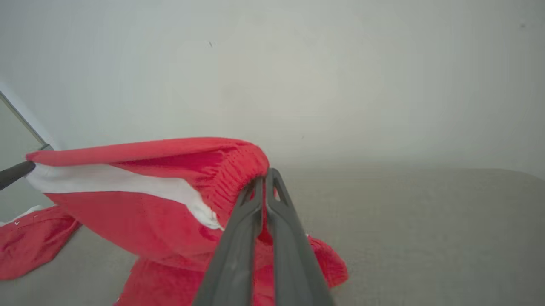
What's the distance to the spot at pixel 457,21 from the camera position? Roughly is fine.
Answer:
31 centimetres
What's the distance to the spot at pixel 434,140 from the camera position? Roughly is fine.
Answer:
44 centimetres
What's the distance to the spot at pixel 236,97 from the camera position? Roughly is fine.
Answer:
51 centimetres
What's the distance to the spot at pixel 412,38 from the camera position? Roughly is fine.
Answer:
35 centimetres
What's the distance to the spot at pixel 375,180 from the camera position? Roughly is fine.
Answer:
37 centimetres
